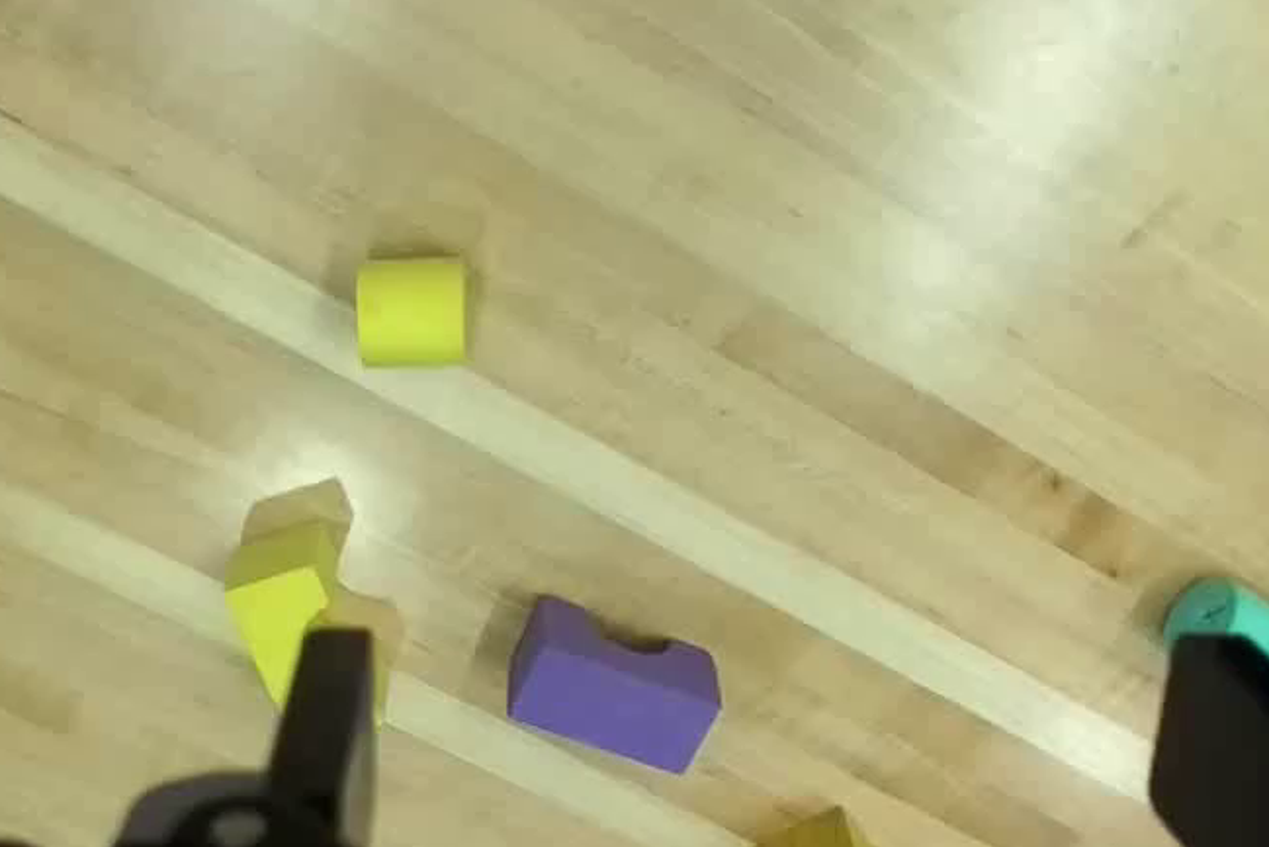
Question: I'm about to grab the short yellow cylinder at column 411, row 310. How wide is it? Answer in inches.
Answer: 1.5 in

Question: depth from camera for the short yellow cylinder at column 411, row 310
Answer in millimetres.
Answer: 480 mm

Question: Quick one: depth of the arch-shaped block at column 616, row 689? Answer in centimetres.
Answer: 54.9 cm

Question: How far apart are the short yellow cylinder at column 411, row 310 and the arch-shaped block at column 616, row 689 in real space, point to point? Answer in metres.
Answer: 0.169 m

